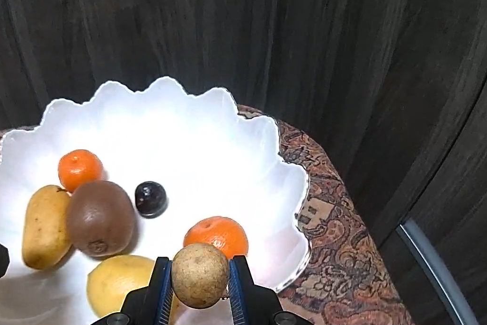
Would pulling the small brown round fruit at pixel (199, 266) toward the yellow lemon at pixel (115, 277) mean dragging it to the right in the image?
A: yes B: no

B

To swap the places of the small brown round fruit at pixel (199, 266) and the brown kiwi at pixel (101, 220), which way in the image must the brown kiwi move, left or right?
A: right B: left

A

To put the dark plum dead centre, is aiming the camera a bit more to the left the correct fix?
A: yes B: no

A

